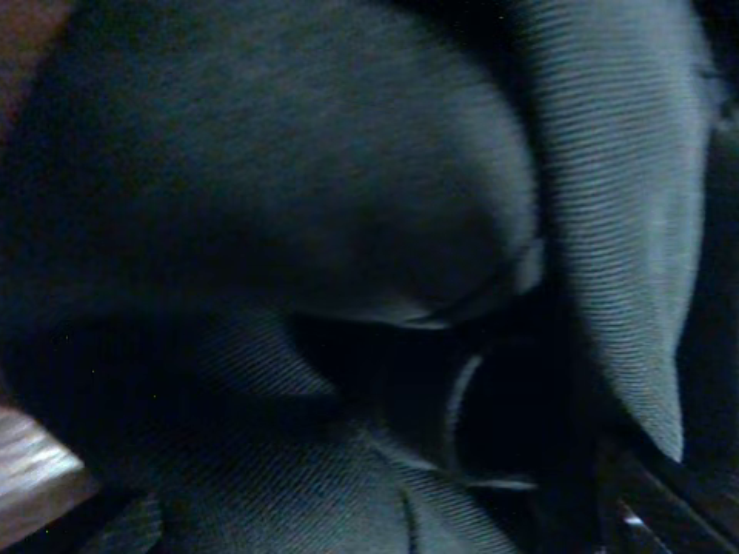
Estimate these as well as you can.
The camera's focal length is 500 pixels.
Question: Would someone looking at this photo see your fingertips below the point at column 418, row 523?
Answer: No

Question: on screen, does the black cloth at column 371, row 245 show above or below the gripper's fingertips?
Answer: Above

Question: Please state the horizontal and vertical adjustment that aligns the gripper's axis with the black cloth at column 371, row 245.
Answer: Left: 0.3 cm and up: 4.0 cm

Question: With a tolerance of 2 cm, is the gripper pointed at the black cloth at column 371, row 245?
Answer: No

